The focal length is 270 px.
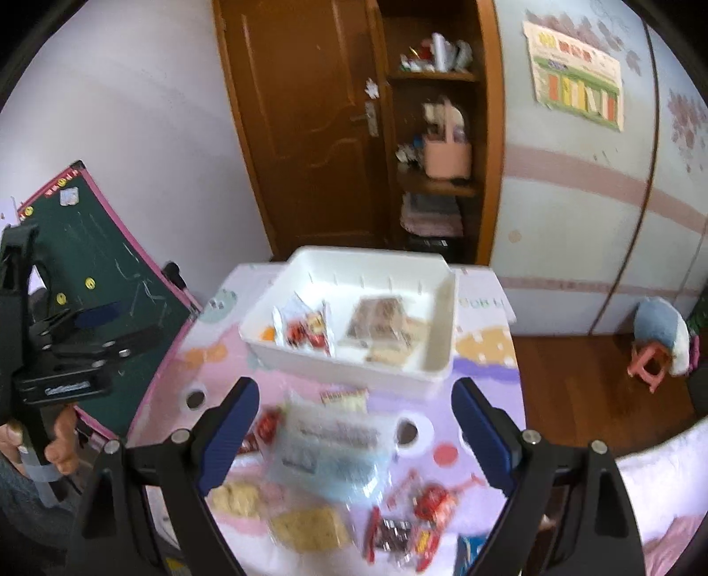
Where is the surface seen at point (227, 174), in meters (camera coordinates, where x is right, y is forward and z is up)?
(-0.720, 1.274, 0.737)

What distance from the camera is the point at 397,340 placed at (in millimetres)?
404

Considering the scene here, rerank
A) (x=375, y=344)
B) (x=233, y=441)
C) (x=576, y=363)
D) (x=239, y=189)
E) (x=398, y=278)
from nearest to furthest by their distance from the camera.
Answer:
(x=233, y=441) → (x=375, y=344) → (x=398, y=278) → (x=576, y=363) → (x=239, y=189)

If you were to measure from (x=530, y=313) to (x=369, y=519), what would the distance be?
1.174 metres

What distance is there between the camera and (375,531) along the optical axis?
22.3 cm

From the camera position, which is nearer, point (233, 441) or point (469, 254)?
point (233, 441)

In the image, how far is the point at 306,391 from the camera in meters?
0.401

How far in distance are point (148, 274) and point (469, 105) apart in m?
1.197

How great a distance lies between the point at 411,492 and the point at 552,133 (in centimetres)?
99.4

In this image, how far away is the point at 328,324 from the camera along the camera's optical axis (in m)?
0.441

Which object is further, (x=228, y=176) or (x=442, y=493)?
(x=228, y=176)

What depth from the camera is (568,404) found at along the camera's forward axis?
88.2 centimetres

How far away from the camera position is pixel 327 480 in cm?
27.4

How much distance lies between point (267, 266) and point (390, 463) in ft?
1.835

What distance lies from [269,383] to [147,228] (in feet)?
3.026

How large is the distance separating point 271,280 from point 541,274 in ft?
3.340

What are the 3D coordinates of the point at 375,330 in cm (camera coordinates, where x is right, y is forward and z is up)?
(3.1, 41.7, -3.9)

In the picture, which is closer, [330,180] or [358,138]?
[358,138]

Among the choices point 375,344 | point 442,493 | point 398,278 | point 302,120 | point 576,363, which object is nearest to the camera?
point 442,493

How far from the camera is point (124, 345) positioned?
13.2cm

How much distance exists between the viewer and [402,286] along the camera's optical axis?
1.731ft

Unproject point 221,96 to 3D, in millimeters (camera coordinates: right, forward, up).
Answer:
(-753, 1049, 1178)

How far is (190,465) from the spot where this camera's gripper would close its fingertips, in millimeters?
87

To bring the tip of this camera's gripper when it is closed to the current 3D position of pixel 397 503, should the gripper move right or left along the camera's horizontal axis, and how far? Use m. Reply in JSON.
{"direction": "right", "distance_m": 0.051}

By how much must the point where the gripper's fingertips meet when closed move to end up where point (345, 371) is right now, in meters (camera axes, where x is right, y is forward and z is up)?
(-0.014, 0.224, -0.051)

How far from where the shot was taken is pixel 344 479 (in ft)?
0.898

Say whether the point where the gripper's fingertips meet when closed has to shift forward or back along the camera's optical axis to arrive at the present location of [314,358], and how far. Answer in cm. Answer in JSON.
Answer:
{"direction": "forward", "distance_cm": 22.1}
